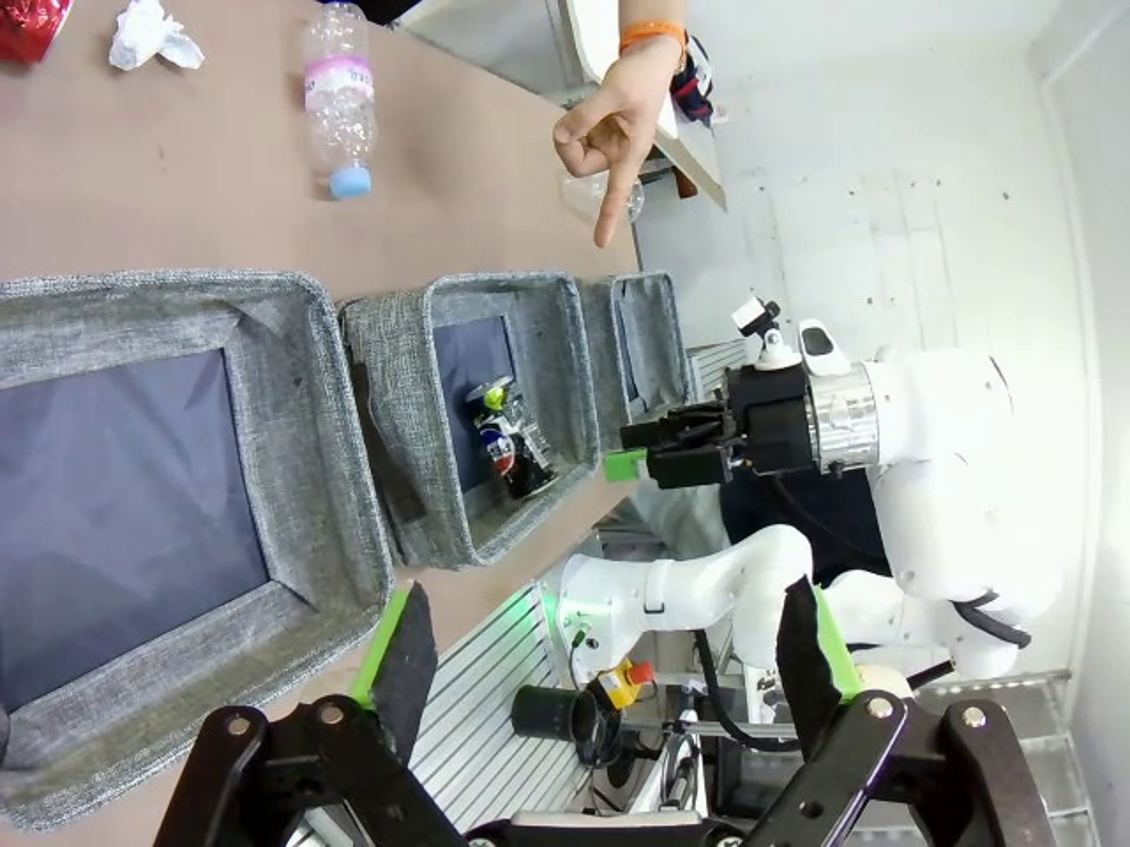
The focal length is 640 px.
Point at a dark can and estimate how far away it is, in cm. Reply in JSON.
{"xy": [516, 445], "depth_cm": 59.9}
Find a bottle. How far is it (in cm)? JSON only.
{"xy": [339, 74], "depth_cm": 41.7}
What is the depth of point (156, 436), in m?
0.321
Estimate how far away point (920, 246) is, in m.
2.991
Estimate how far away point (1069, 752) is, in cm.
255.4
